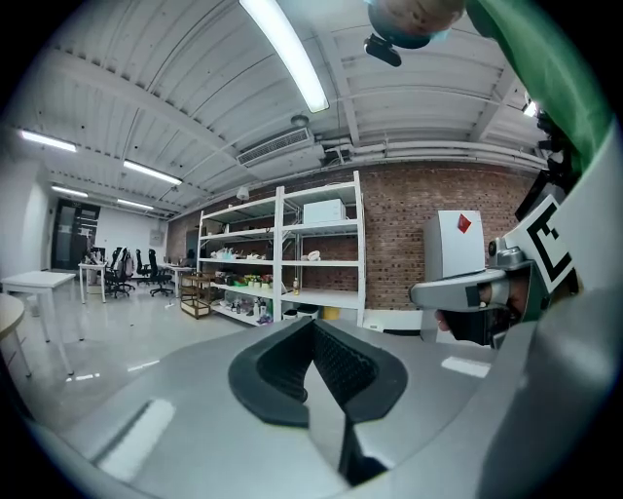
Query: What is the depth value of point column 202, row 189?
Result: Looks like 3.29 m.
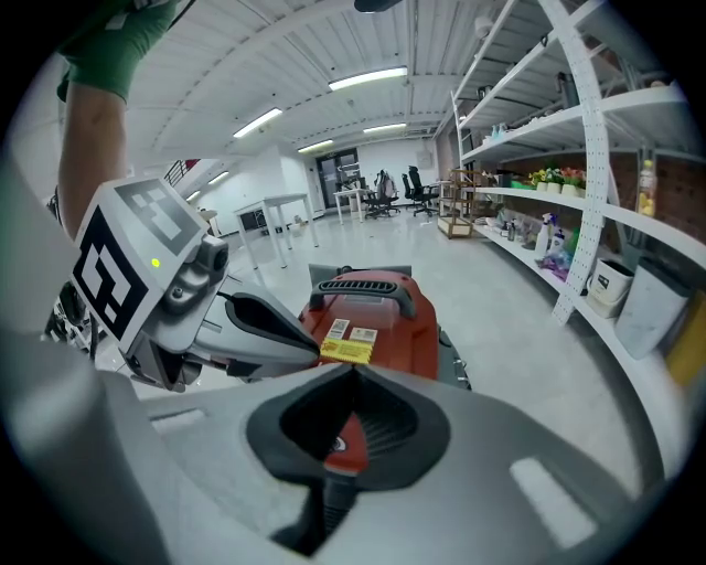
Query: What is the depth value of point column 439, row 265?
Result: Looks like 1.25 m.
